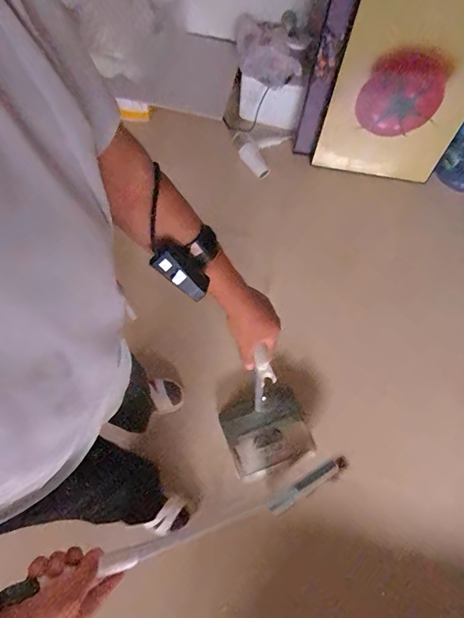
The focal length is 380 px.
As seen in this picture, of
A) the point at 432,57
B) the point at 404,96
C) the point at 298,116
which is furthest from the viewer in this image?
the point at 298,116

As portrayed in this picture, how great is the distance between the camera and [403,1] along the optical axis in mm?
1124

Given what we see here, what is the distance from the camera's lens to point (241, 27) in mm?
1513

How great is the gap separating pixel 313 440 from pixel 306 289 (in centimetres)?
84.1

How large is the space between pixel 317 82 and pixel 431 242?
30.33 inches

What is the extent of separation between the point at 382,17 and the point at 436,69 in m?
0.24

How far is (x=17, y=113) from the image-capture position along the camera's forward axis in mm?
220

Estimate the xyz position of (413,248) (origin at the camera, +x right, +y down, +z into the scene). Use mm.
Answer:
(759, -251, 1605)

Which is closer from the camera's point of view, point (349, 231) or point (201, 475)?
point (201, 475)

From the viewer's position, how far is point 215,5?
155.0 centimetres

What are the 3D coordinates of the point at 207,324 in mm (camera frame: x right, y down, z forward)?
(-86, 53, 1344)

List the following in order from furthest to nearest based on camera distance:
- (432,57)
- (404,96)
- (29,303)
(404,96)
(432,57)
(29,303)

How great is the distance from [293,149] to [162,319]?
958 millimetres

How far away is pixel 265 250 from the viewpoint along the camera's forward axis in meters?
1.92

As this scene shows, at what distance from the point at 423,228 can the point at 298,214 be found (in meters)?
0.55

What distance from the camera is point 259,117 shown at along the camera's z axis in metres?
1.66

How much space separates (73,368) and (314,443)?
109.5 centimetres

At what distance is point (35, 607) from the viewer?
363mm

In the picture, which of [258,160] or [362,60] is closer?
[362,60]

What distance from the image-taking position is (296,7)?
1398 mm

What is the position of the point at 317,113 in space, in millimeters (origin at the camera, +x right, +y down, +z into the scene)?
(342, -785, 1546)

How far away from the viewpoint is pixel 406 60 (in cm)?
122.1

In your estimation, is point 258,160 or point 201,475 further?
point 258,160
